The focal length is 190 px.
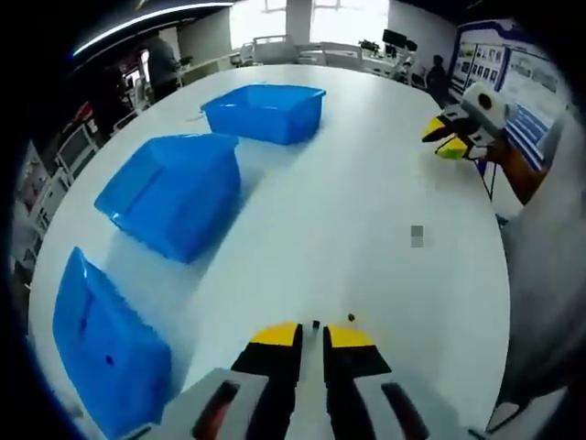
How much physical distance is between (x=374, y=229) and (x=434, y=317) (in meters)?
0.097

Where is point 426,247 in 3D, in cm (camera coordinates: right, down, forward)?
(11.5, 0.9, 16.0)

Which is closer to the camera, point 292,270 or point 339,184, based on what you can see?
point 292,270

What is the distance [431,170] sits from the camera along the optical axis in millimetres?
224

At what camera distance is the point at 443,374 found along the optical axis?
99mm

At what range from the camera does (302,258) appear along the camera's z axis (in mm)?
153

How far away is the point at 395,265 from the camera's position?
0.151 m

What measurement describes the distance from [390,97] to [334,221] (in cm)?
49.6

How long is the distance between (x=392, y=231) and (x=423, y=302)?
0.233 ft

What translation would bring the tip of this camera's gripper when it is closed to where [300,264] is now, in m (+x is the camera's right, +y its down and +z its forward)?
(-0.002, -0.030, 0.026)

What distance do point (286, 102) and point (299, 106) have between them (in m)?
0.107

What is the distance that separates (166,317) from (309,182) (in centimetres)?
18.9

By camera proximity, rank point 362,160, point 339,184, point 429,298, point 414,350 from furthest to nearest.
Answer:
point 362,160 > point 339,184 > point 429,298 > point 414,350

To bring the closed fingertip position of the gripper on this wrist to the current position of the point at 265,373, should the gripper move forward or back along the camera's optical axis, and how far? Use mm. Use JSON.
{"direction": "back", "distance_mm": 63}

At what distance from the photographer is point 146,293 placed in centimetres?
12.9

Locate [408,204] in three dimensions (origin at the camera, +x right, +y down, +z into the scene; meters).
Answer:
(0.111, -0.036, 0.186)

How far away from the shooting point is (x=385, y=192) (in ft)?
0.636

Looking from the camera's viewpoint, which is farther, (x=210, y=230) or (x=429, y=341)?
(x=210, y=230)

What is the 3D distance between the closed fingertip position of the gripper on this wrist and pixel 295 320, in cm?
1.0

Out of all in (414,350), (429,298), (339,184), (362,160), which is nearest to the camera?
(414,350)

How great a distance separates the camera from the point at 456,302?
0.429ft

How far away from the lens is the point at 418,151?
0.247 m

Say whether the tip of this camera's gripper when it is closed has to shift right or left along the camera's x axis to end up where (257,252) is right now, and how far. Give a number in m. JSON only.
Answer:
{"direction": "left", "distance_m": 0.037}

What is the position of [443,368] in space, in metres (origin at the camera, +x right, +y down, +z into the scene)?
(0.114, 0.108, 0.102)

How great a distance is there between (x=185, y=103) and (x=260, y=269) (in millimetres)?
621

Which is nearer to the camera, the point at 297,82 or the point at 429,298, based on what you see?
the point at 429,298

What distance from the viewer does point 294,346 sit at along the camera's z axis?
8.5 cm
